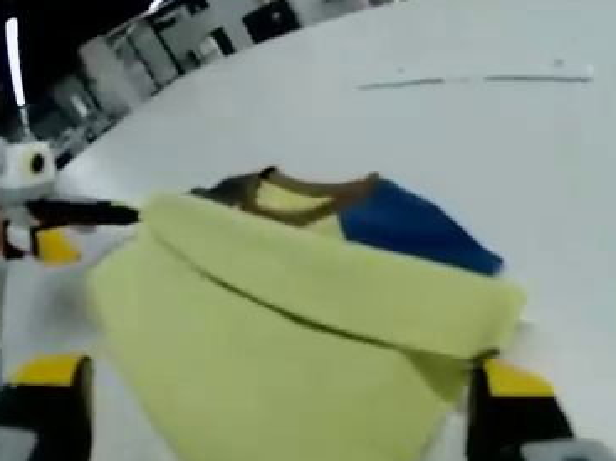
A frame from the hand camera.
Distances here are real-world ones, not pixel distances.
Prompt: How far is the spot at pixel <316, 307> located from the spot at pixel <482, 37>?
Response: 41.8 cm

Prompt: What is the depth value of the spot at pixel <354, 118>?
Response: 34.8 cm

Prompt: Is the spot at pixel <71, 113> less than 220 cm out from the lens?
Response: no

